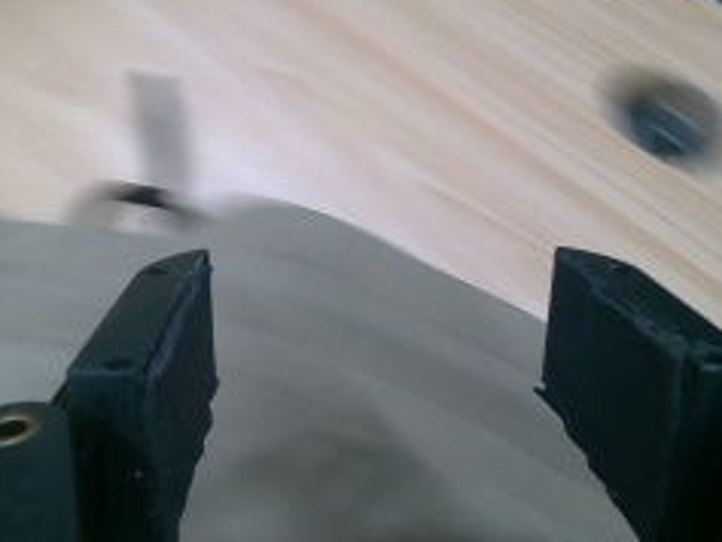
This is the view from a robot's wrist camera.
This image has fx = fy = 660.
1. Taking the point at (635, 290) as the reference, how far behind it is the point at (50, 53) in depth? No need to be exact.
About 6 inches
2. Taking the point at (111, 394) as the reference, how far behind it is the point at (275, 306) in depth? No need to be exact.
About 5 inches
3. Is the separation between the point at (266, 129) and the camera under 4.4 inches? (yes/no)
No
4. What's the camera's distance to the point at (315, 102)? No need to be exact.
About 10 inches
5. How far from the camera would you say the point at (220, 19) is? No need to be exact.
About 10 inches
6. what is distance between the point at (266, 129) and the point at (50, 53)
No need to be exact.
About 4 inches
